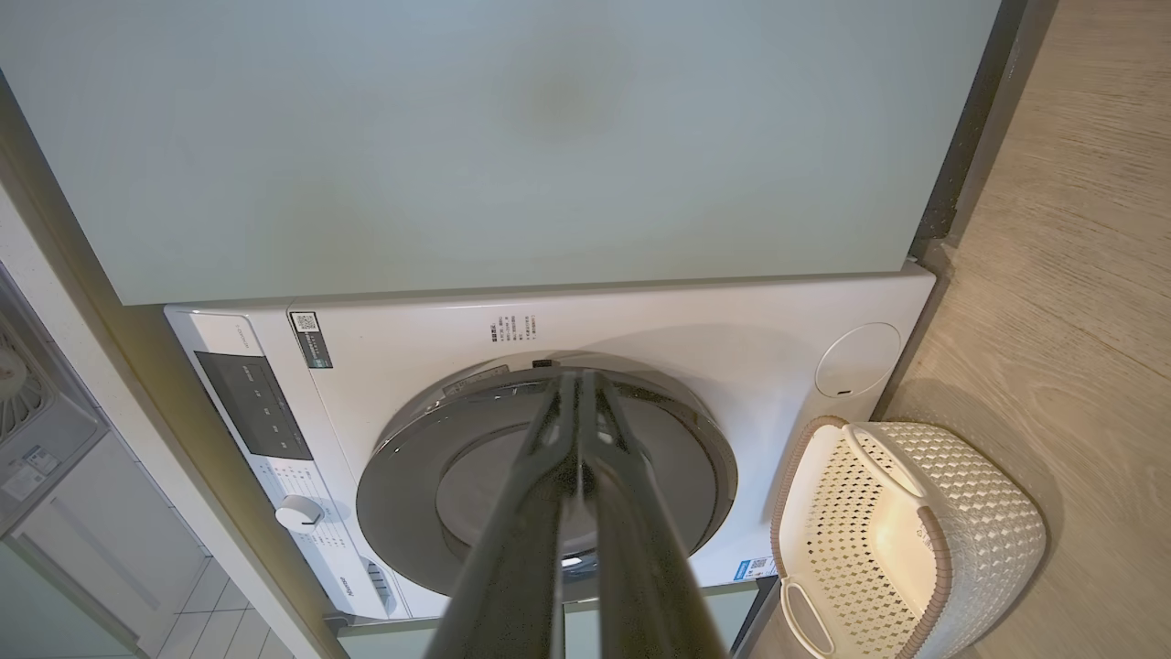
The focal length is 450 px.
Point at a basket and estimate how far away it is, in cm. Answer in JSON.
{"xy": [908, 568], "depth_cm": 57.1}
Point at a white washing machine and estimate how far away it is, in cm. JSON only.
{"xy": [376, 390], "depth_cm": 47.5}
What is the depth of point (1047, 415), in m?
0.41
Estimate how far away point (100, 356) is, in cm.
39.4
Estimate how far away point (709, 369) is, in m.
0.52
